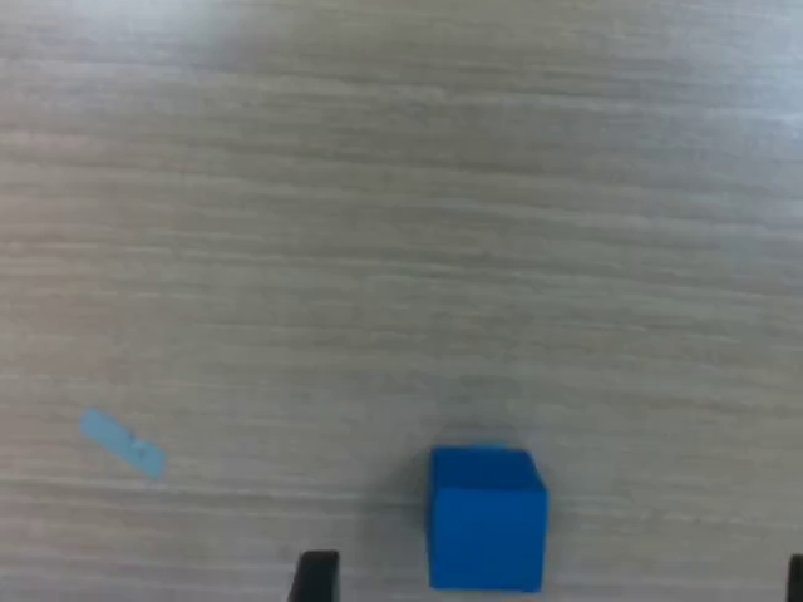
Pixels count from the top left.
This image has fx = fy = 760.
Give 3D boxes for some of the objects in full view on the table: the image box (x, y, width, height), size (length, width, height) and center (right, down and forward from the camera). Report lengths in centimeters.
1. blue cube: [428, 446, 120, 146]; [2.6, 2.5, 2.7]; [1.9, 5.1, 18.6] cm

